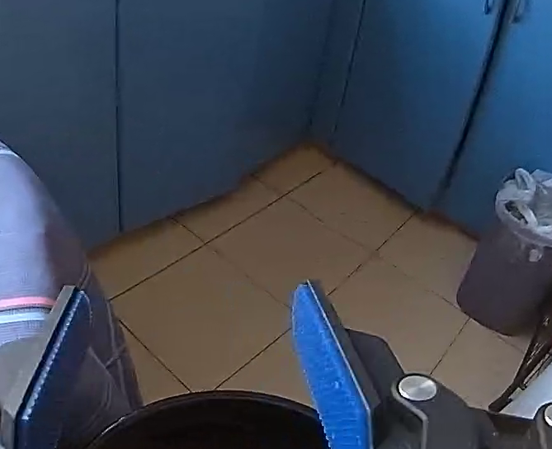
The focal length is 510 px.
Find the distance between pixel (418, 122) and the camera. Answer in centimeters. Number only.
129
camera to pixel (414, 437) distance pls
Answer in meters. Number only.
0.07
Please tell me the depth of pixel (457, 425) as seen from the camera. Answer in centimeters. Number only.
7
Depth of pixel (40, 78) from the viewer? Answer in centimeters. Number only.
73
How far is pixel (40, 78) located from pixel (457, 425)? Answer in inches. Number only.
32
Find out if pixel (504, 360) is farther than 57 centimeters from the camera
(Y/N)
Y.
